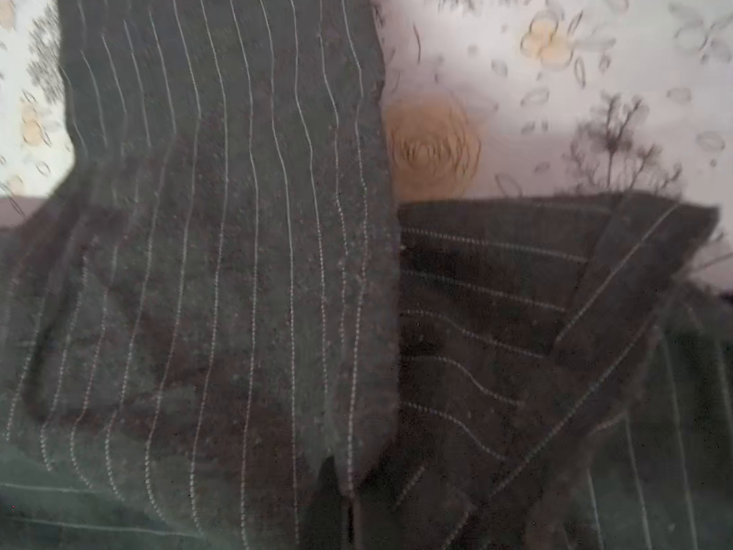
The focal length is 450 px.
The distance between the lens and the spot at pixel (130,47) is 0.18 m.
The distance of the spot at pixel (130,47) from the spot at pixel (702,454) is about 0.23 m.
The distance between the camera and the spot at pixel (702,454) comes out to 0.12 m.
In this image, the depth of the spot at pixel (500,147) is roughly 0.15 m.
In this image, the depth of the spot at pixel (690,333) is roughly 0.12 m.
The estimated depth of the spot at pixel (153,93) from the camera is 0.17 m.
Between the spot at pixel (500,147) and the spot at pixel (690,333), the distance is 0.07 m.
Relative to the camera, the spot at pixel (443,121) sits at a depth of 0.15 m.
